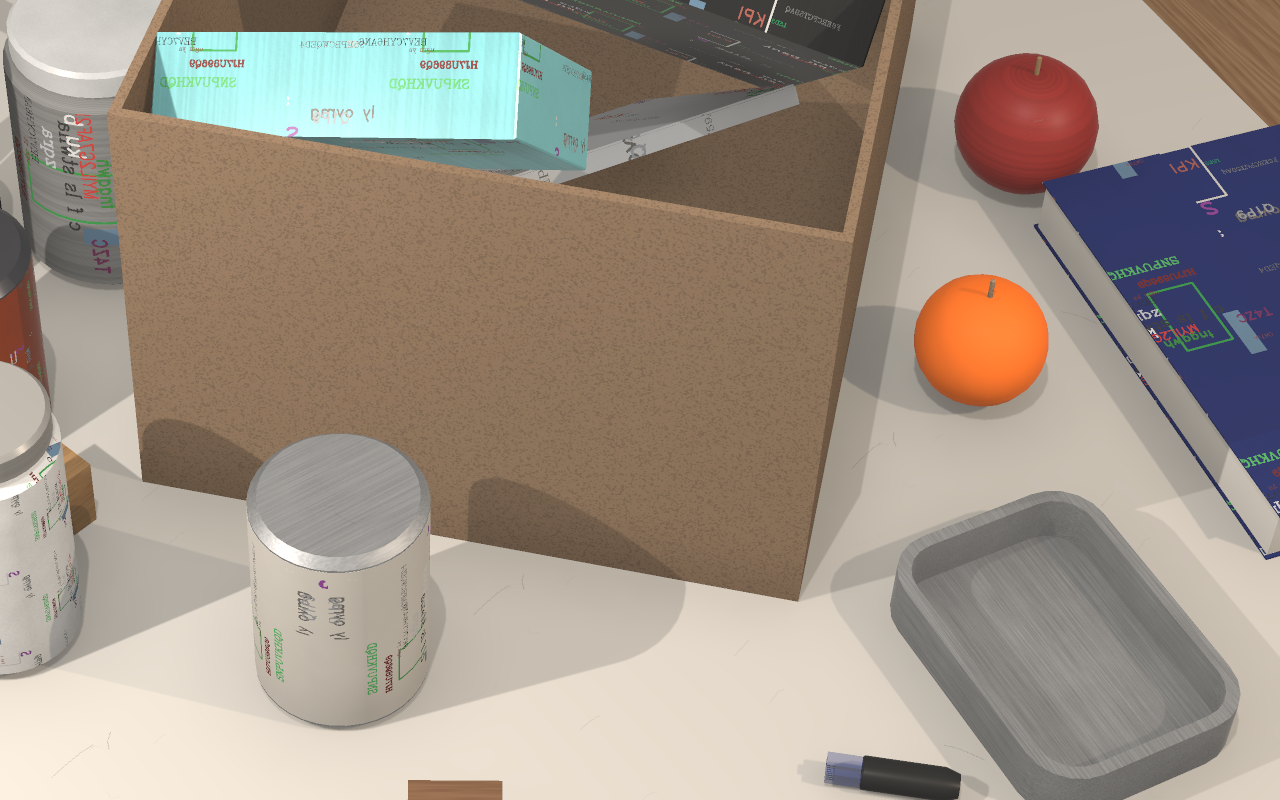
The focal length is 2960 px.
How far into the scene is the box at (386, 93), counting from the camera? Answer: 4 feet.
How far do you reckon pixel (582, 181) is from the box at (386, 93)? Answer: 1 foot.
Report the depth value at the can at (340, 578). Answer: 4 feet.
